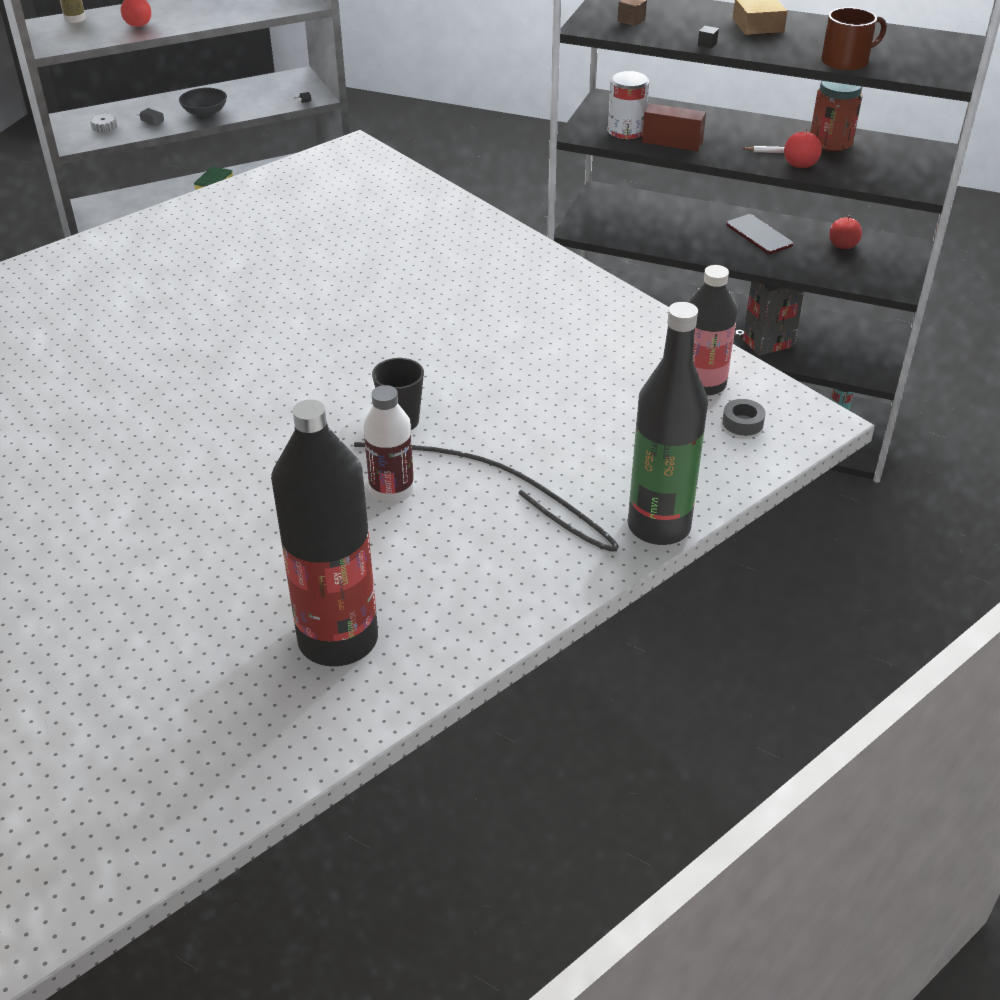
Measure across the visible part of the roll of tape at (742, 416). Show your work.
True size ~ 5.3 cm
Opposite edges: (723, 413), (764, 420)
Size in the image = sqrt((764 - 723)**2 + (420 - 413)**2) = 42 px
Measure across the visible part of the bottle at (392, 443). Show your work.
True size ~ 5.3 cm
Opposite edges: (365, 446), (410, 442)
Size in the image = sqrt((410 - 365)**2 + (446 - 442)**2) = 45 px
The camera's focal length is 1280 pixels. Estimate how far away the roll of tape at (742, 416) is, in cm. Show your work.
Depth = focal length * true size / size in the image = 1280 * 5.3 / 42 = 161.5 cm
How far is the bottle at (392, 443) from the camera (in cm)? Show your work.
Depth = focal length * true size / size in the image = 1280 * 5.3 / 45 = 150.8 cm
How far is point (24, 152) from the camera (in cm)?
385.3
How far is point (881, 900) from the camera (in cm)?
137.5
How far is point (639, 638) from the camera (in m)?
2.39
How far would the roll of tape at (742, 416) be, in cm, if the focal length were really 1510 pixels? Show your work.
Depth = focal length * true size / size in the image = 1510 * 5.3 / 42 = 190.5 cm
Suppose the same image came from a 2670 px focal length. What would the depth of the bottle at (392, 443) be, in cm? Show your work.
Depth = focal length * true size / size in the image = 2670 * 5.3 / 45 = 314.5 cm
